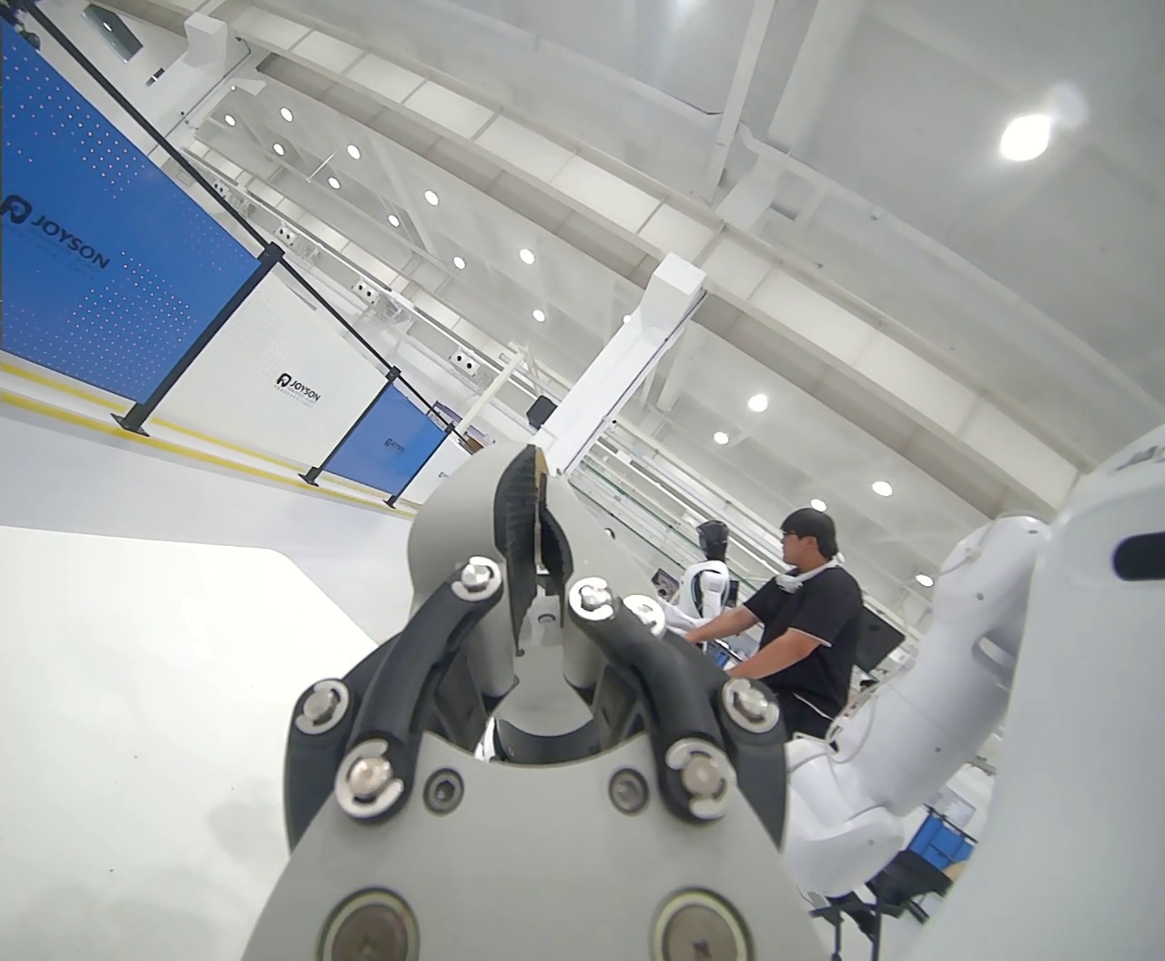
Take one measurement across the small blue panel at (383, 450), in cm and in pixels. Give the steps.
True size ≈ 88.4 cm
Edge pixels: (358, 483), (418, 408)
Size in pixels = √((418 - 358)² + (483 - 408)²) = 96 px
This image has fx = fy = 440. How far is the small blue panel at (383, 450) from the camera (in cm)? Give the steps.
Distance from the camera = focal length · true size / size in pixels = 440 · 88.4 / 96 = 405.2 cm
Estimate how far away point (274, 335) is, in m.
2.390
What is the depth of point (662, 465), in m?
6.218
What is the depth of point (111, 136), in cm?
130.5
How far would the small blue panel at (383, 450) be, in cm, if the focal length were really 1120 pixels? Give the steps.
Distance from the camera = focal length · true size / size in pixels = 1120 · 88.4 / 96 = 1031.3 cm
